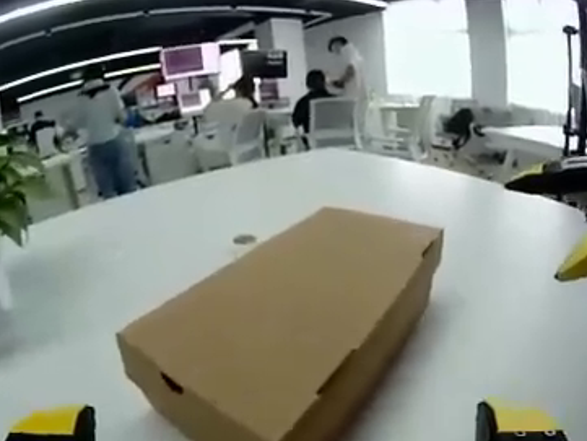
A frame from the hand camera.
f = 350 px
measured distance the white table near (155, 233) to the surface at (142, 248) - 6.3 centimeters
measured distance the surface at (239, 155) to the surface at (30, 432) - 296.8 centimeters
measured distance the surface at (260, 126) to the closed brown cardboard shoe box near (288, 334) - 308.8 centimeters
measured distance the surface at (526, 70) to the surface at (147, 339) - 527.7 centimeters
camera range to the white table near (155, 233) - 64.4 centimeters
distance camera to the surface at (147, 339) - 21.4 centimeters
camera depth of the closed brown cardboard shoe box near (288, 334) - 21.5 centimeters
the surface at (423, 173) depth estimate - 92.1 centimeters
